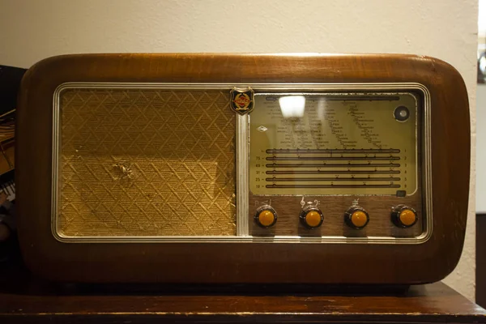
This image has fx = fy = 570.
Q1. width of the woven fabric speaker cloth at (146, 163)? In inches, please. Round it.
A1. About 9 in

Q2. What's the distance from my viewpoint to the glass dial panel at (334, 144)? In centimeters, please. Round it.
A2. About 71 cm

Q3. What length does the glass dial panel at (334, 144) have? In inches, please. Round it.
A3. About 8 in

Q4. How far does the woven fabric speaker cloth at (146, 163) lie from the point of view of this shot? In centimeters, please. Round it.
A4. About 71 cm

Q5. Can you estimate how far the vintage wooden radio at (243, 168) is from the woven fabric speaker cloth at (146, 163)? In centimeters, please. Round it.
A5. About 12 cm

